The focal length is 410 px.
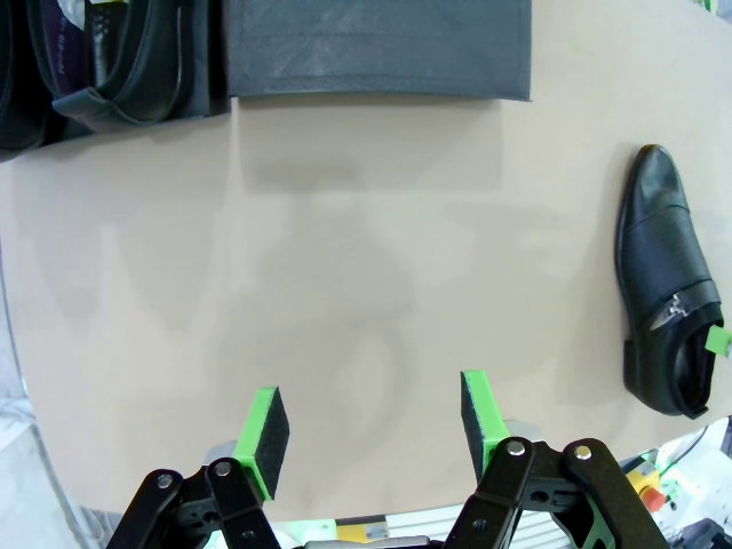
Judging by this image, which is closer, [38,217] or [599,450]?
[599,450]

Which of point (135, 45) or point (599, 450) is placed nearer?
point (599, 450)

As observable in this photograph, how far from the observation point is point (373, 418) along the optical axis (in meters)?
0.362

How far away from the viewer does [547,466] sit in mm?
92

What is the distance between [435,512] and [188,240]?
1.669 feet

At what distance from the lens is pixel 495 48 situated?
0.253 meters

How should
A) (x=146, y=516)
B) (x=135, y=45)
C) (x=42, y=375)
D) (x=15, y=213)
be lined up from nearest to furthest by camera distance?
(x=146, y=516), (x=135, y=45), (x=15, y=213), (x=42, y=375)

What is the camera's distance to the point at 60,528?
103.9cm

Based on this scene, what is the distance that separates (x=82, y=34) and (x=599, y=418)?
1.878 feet

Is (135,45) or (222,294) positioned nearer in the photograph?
(135,45)

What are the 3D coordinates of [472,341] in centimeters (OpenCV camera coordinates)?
(9.4, 5.4, 36.2)

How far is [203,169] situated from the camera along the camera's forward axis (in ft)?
1.011

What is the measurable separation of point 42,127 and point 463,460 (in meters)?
0.465

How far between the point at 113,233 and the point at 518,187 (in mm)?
353

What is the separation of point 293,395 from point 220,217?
0.163 meters

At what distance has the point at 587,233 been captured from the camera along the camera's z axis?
359 millimetres

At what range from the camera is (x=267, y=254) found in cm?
32.6

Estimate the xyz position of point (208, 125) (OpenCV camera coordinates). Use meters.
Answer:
(-0.128, -0.125, 0.303)

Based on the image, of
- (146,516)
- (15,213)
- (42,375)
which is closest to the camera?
(146,516)

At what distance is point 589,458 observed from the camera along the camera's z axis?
0.087m

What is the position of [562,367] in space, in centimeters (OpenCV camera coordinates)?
(19.5, 8.7, 38.0)

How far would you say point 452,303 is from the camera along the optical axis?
0.353 metres

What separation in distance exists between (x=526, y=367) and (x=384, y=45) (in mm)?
307
